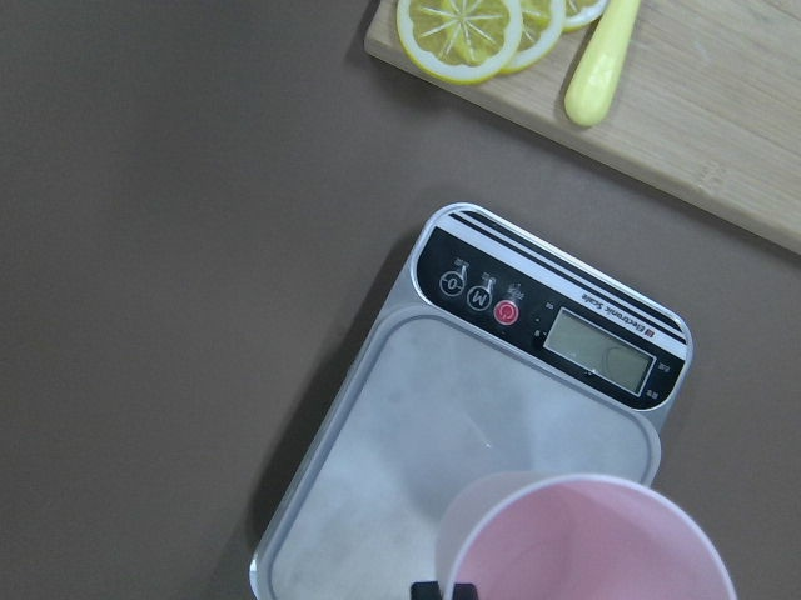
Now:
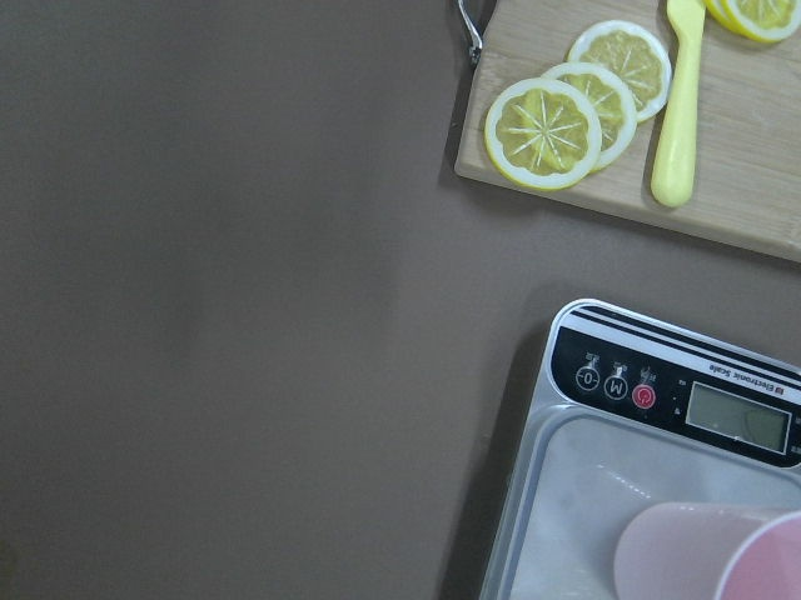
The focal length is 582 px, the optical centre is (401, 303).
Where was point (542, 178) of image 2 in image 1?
[448, 67]
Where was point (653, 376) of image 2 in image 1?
[521, 295]
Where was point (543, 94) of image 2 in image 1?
out of view
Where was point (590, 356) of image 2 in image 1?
[459, 262]
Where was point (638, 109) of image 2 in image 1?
[570, 14]
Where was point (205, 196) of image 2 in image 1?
[92, 25]
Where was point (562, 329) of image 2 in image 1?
[436, 230]
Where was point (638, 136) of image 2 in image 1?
[565, 45]
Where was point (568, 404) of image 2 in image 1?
[424, 305]
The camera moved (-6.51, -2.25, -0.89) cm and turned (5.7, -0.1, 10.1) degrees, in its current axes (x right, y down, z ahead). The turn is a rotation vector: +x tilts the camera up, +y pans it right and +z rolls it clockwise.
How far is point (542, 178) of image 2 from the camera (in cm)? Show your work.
Match in image 1: (448, 67)
Lens distortion: small
Corrected for the turn = (448, 67) rotated by (-5.7, 0.1, -10.1) degrees = (412, 127)
Shift in x = 412 − 542 = -130 px
Pixels from centre = 412 − 401 = 11 px
Depth = (focal length × move right − pixels from centre × move ahead) ÷ shift = (582 × (-6.51) − 11 × (-0.89)) ÷ (-130) = (-3788.82 − (-9.79)) ÷ (-130) = -3779.03 ÷ (-130) = 29.1 cm
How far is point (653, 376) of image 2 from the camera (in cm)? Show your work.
Match in image 1: (521, 295)
Lens distortion: small
Corrected for the turn = (521, 295) rotated by (-5.7, 0.1, -10.1) degrees = (524, 332)
Shift in x = 524 − 653 = -129 px
Pixels from centre = 524 − 401 = 123 px
Depth = (focal length × move right − pixels from centre × move ahead) ÷ shift = (582 × (-6.51) − 123 × (-0.89)) ÷ (-129) = (-3788.82 − (-109.47)) ÷ (-129) = -3679.35 ÷ (-129) = 28.5 cm
